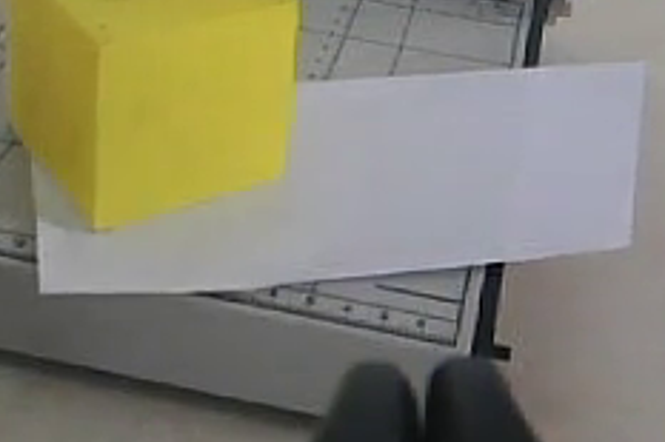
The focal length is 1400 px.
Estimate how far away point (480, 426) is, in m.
0.10
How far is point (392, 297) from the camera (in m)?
0.38
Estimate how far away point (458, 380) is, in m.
0.11
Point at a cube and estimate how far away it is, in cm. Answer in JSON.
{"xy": [152, 38], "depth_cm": 36.2}
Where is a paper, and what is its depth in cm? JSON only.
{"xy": [418, 172], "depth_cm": 42.6}
